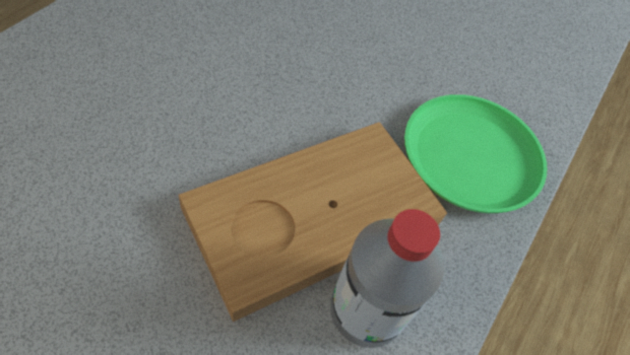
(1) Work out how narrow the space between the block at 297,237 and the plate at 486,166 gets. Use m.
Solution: roughly 0.004 m
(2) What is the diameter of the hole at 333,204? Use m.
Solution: roughly 0.009 m
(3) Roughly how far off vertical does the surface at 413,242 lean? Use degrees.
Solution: roughly 90°
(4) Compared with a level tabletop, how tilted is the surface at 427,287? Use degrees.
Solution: roughly 56°
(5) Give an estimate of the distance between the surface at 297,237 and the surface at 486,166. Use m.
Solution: roughly 0.220 m
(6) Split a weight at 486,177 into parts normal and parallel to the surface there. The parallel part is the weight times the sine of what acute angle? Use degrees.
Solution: roughly 0°
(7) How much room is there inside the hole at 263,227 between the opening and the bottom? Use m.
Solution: roughly 0.004 m
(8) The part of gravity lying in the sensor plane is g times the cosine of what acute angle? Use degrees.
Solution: roughly 56°
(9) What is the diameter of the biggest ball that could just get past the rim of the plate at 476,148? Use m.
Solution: roughly 0.139 m
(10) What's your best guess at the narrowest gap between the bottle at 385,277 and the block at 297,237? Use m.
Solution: roughly 0.007 m
